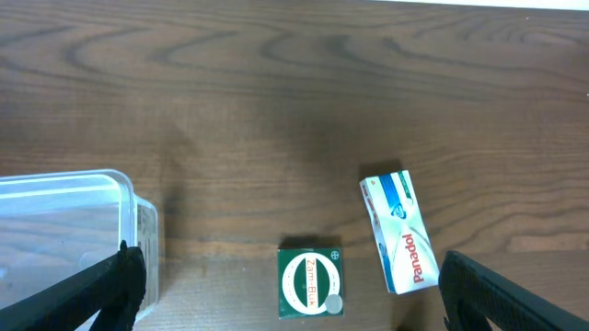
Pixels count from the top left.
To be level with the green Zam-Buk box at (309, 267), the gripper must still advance 15.1 cm.
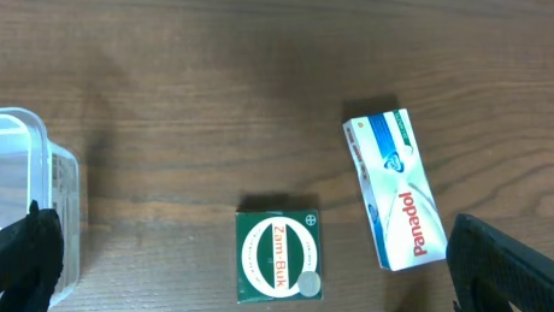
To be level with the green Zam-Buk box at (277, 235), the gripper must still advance 15.1 cm.
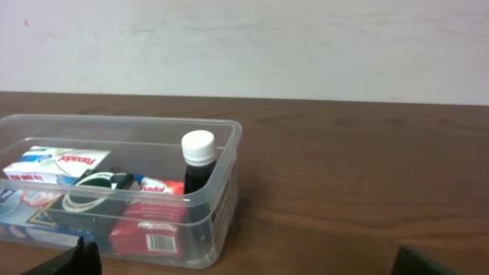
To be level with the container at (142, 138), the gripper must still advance 25.8 cm.
